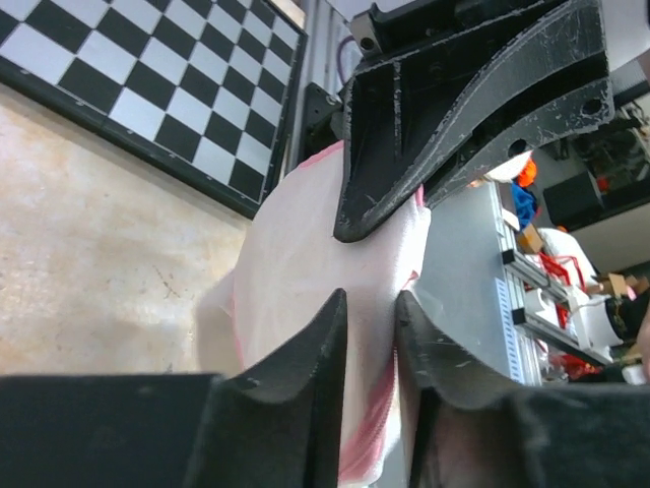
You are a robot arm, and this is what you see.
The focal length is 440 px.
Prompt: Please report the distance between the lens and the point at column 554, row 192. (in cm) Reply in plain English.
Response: Maybe 432.2 cm.

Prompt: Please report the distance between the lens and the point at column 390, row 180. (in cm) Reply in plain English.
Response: Maybe 15.8 cm.

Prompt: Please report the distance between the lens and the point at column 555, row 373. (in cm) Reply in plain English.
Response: Maybe 83.3 cm.

